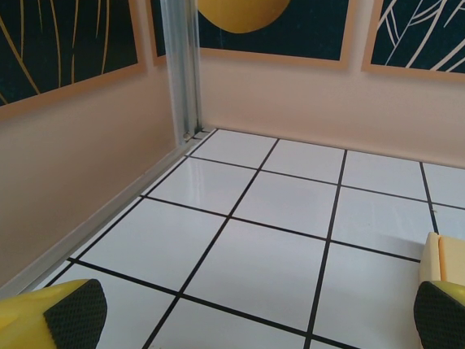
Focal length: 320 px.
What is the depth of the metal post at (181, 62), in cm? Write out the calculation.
Real span ≈ 5.1 cm
Endpoints: (166, 64), (198, 60)
Span in pixels = √((198 - 166)² + (64 - 60)²) = 32 px
Distance = focal length × real span / span in pixels = 320 × 5.1 / 32 = 51.0 cm
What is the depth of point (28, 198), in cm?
29.3
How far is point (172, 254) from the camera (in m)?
0.279
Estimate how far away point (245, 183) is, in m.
0.378
